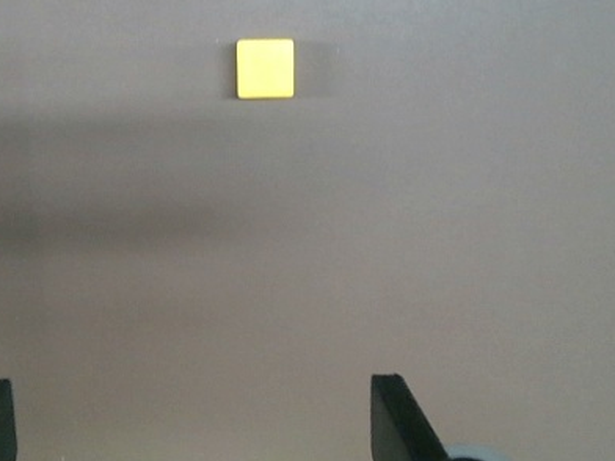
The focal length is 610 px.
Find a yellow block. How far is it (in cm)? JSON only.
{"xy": [265, 60], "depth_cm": 54.0}
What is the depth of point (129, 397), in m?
0.664
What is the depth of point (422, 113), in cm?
58.0
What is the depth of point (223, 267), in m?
0.625
